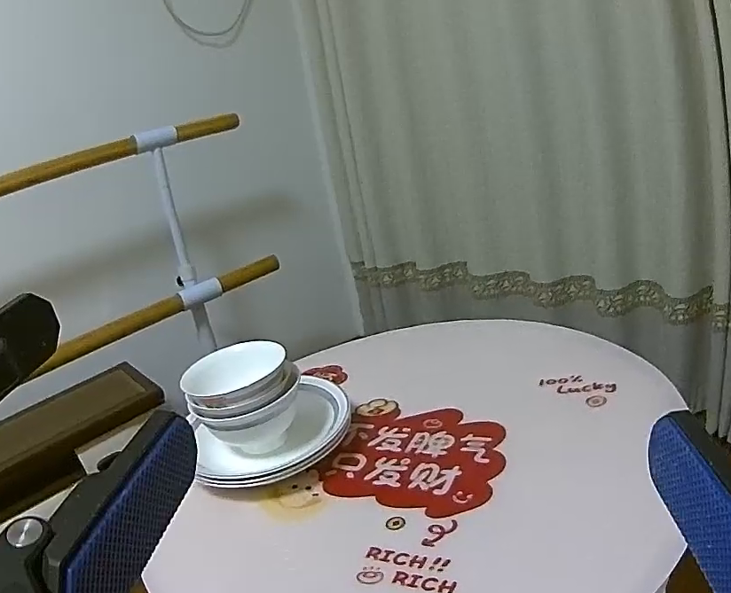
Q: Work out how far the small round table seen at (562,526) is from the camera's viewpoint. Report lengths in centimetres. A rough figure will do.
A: The camera sees the small round table seen at (562,526) at a depth of 36 centimeters.
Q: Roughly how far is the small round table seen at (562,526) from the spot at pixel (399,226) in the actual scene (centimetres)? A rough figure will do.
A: From the small round table seen at (562,526) to the spot at pixel (399,226) it is 148 centimeters.
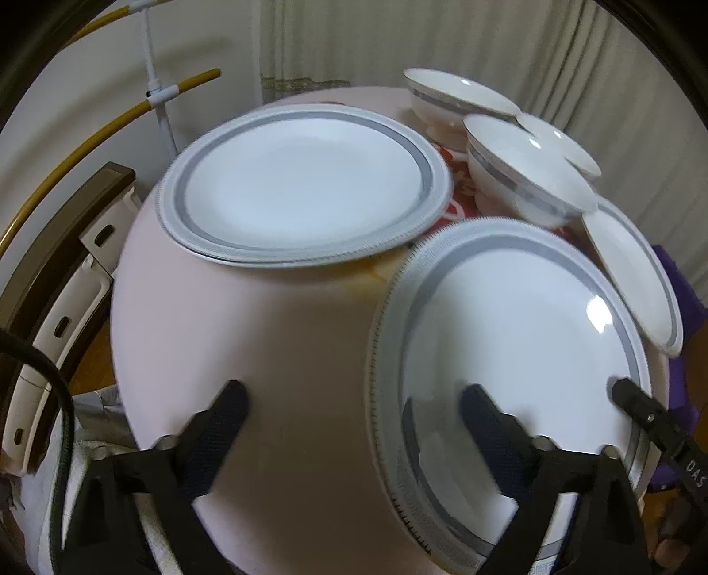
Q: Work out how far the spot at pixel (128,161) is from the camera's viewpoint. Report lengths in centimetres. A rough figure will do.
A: The camera sees the spot at pixel (128,161) at a depth of 68 centimeters.
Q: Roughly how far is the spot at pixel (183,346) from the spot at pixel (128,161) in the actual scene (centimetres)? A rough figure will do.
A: From the spot at pixel (183,346) to the spot at pixel (128,161) it is 104 centimeters.
